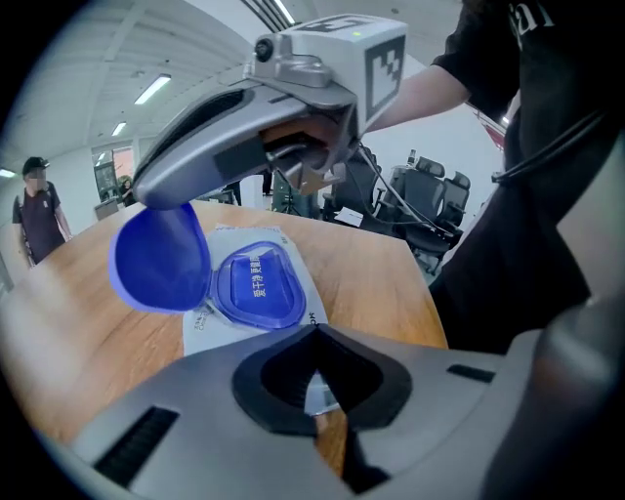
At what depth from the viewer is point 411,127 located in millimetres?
1680

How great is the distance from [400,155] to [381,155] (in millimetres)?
326

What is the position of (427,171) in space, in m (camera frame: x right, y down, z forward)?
(1.258, -0.878, 1.299)

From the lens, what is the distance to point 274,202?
2.058m

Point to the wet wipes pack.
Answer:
(199, 329)

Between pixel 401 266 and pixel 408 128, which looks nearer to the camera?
pixel 401 266

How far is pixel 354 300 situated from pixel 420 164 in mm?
1889

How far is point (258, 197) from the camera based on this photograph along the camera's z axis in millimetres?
2070

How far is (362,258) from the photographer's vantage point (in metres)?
0.222

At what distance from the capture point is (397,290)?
172 millimetres

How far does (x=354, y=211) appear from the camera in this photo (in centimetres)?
151.2

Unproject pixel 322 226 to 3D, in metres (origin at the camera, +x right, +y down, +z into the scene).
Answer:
(0.017, -0.049, 0.300)

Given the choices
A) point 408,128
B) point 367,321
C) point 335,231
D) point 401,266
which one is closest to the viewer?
point 367,321

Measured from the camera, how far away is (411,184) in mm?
1401

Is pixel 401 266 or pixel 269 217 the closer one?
pixel 401 266

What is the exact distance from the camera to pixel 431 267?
66.79 inches

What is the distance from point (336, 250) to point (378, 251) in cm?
7.7

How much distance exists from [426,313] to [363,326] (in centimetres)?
8.7
